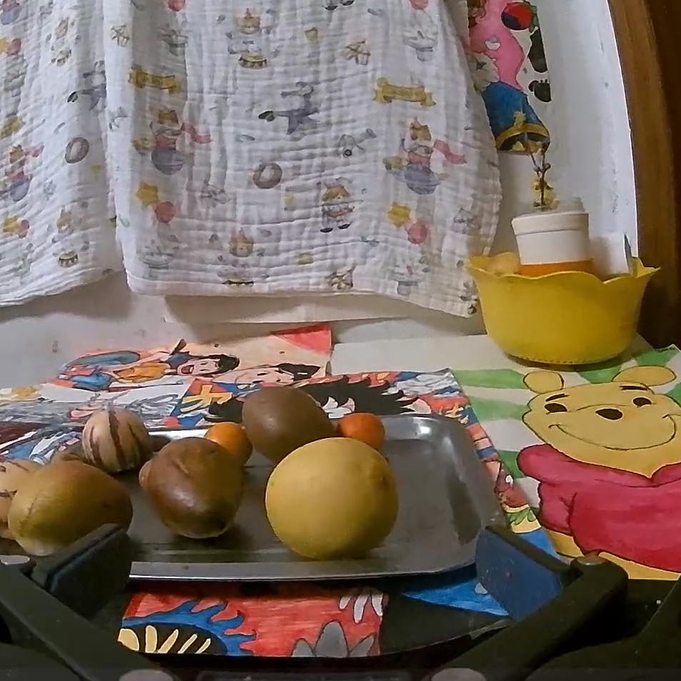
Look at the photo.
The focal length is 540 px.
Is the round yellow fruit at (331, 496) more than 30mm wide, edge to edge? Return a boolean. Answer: true
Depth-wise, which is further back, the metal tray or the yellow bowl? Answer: My answer is the yellow bowl.
